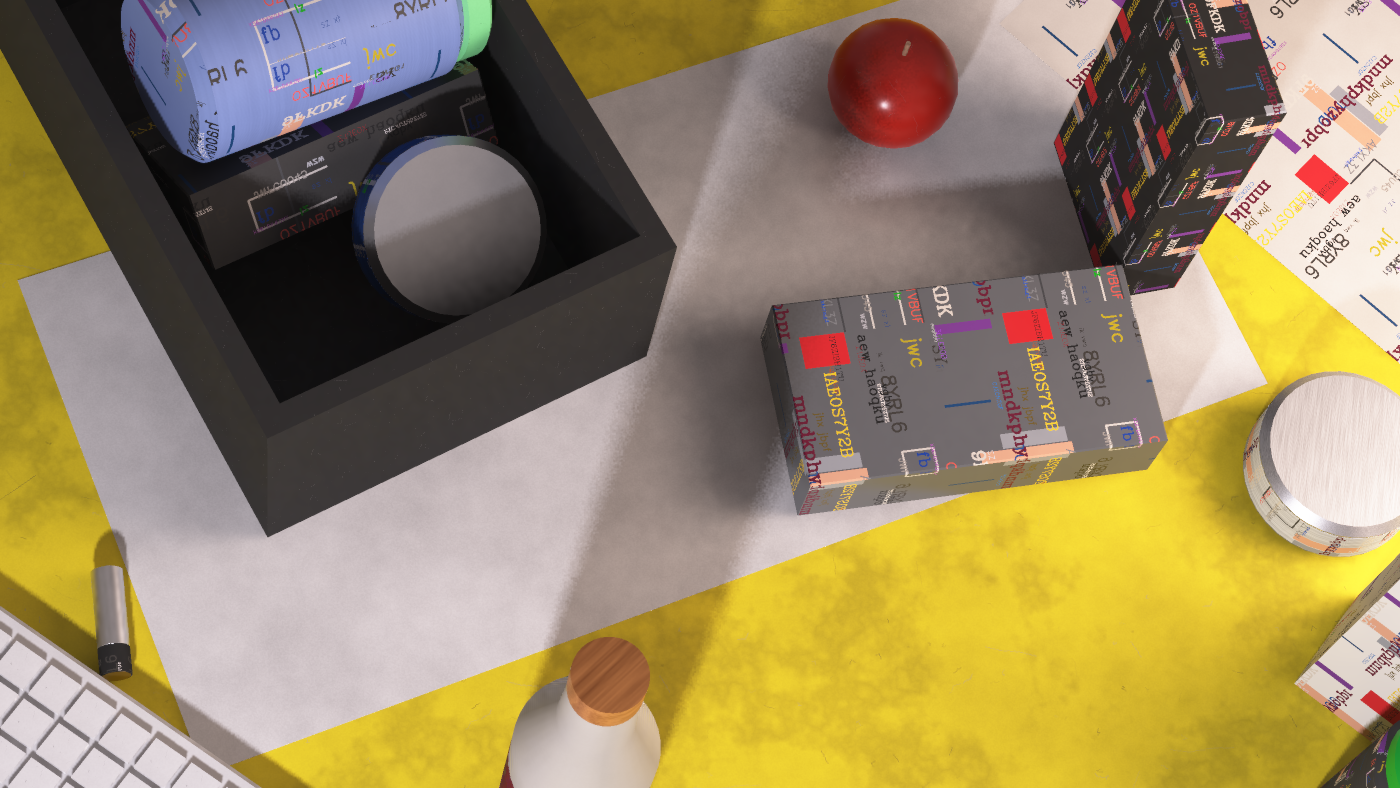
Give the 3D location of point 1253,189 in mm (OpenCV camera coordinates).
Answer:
(278, -103, 1521)

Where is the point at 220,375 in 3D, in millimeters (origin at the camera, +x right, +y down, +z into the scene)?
(-207, -8, 1308)

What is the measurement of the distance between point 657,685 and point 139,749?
0.233 metres

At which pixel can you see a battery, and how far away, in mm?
(111, 623), 1343 mm

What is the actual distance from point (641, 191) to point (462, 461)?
162mm

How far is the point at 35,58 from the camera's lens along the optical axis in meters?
1.381

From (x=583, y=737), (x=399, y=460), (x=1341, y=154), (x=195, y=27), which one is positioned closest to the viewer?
(x=583, y=737)

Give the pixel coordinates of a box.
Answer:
(1166,133)

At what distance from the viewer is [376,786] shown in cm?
134.4

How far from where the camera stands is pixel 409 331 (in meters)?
1.428

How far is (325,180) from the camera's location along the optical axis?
1.378 m

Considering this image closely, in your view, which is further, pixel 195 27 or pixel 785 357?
pixel 785 357

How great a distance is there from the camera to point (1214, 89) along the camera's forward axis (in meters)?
1.326

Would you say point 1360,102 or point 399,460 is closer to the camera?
point 399,460

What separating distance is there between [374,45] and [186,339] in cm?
15.5

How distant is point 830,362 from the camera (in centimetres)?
141.0

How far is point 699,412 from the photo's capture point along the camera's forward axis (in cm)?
143.4

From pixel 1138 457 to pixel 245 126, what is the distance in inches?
17.56

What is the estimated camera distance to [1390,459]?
1.433m
